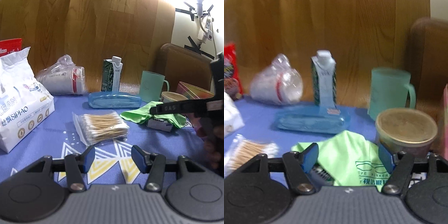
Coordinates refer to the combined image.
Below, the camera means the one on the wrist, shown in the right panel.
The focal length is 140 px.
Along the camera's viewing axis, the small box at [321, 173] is 15 cm out.
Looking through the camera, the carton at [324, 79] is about 29 cm away.
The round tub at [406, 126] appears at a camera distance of 17 cm.
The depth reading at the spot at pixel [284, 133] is 25 cm.
